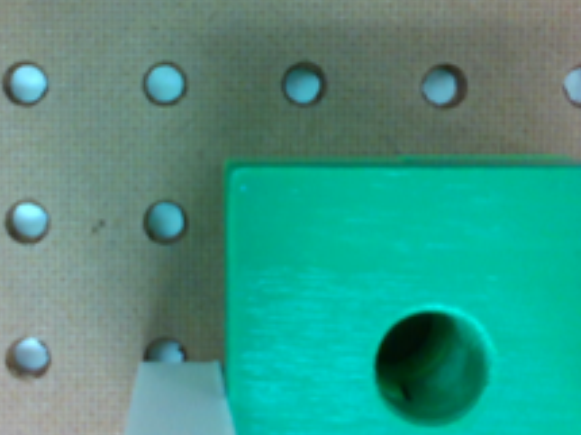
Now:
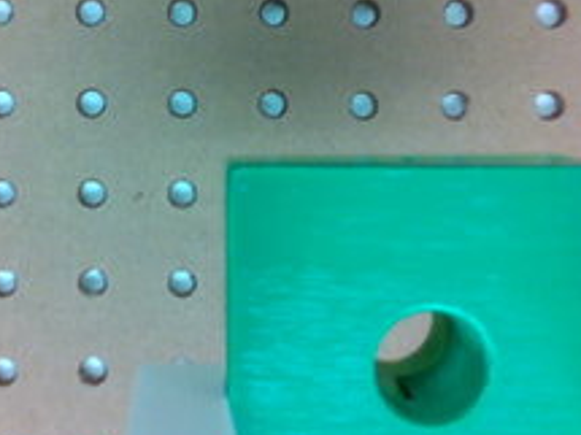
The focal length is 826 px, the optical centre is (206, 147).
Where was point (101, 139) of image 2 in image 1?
[41, 138]
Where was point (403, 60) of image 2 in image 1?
[507, 16]
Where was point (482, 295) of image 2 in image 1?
moved
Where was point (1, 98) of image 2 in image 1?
out of view
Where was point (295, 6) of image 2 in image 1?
out of view
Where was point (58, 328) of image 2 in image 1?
out of view
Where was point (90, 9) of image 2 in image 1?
out of view
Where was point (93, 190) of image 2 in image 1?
[29, 216]
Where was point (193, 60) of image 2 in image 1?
[182, 17]
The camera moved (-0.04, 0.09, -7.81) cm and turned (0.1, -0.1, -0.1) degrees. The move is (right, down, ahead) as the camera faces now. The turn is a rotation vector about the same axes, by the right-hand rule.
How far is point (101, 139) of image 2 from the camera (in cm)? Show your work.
Match in image 1: (41, 138)
Lens distortion: small
With the camera's turn undone = (41, 138) rotated by (-0.1, 0.1, 0.1) degrees = (43, 139)
Disparity in x = 43 − 101 = -58 px
Pixels from centre = 43 − 206 = -163 px
Depth = (focal length × move right − pixels from centre × move ahead) ÷ disparity = (826 × (-0.04) − (-163) × (-7.81)) ÷ (-58) = (-33.04 − 1273.03) ÷ (-58) = -1306.07 ÷ (-58) = 22.5 cm
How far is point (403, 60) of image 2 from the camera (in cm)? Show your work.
Match in image 1: (507, 16)
Lens distortion: small
With the camera's turn undone = (507, 16) rotated by (-0.1, 0.1, 0.1) degrees = (509, 18)
Disparity in x = 509 − 403 = 106 px
Pixels from centre = 509 − 206 = 303 px
Depth = (focal length × move right − pixels from centre × move ahead) ÷ disparity = (826 × (-0.04) − 303 × (-7.81)) ÷ 106 = (-33.04 − (-2366.43)) ÷ 106 = 2333.39 ÷ 106 = 22.0 cm
